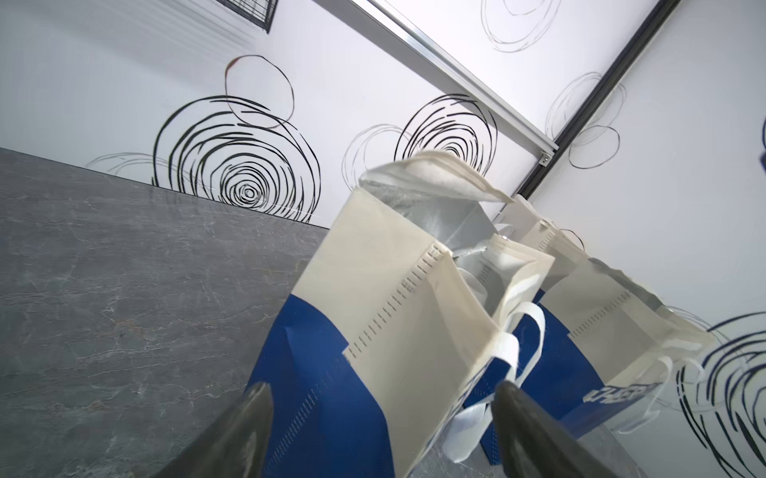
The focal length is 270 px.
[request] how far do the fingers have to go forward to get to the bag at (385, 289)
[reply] 5 centimetres
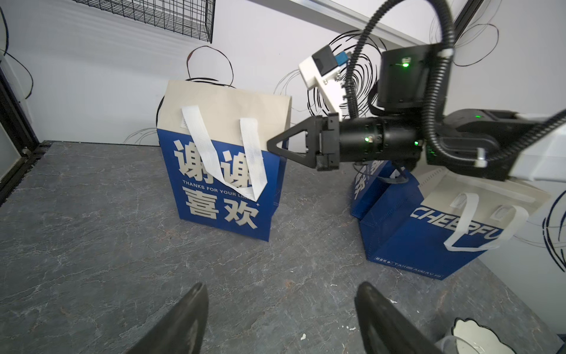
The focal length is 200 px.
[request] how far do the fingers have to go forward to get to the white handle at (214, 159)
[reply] 23 centimetres
